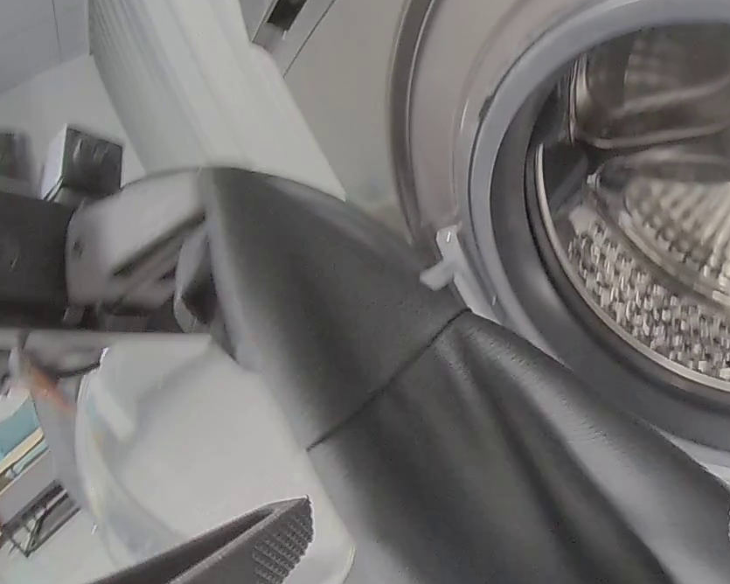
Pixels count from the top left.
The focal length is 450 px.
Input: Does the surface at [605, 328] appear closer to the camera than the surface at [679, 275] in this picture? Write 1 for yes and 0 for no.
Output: 1
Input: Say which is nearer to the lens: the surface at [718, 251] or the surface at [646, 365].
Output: surface at [646, 365]
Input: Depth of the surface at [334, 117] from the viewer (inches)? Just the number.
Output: 14.8
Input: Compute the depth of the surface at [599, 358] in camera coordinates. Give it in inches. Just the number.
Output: 13.7
